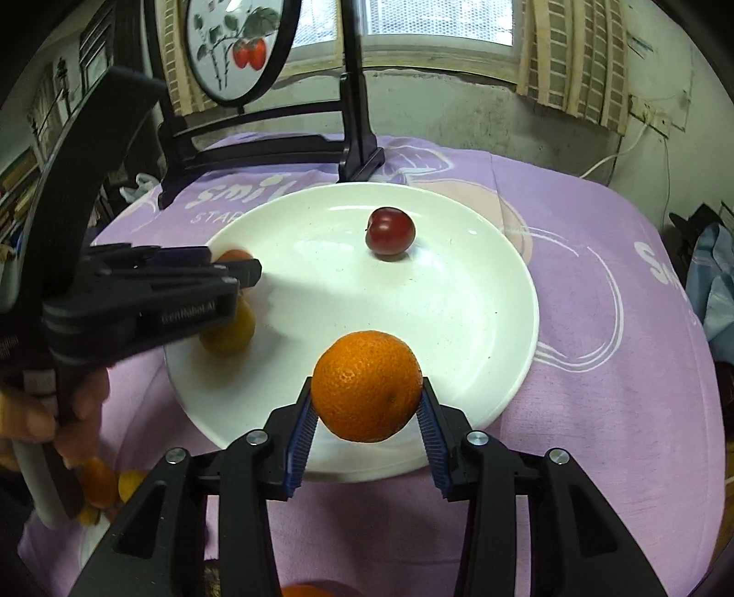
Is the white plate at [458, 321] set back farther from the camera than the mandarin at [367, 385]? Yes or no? Yes
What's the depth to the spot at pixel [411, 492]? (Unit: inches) 4.8
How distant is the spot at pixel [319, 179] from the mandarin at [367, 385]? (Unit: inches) 12.3
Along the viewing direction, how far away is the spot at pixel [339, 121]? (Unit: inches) 32.5
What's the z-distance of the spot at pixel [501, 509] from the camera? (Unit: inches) 1.9
